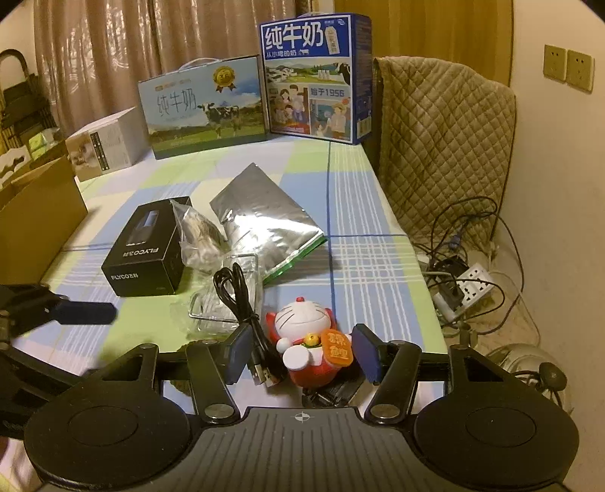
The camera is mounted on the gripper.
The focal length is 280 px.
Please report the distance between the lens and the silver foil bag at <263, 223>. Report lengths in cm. 27.9 cm or so.
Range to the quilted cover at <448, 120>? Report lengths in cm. Depth: 56.3 cm.
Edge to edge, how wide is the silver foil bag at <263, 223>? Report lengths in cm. Around 8.4 cm, I'd say.
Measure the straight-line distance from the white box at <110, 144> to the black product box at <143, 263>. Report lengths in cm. roughly 51.0 cm
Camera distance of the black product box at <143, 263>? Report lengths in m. Its depth is about 0.243 m.
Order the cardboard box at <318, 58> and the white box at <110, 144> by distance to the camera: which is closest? The cardboard box, I think.
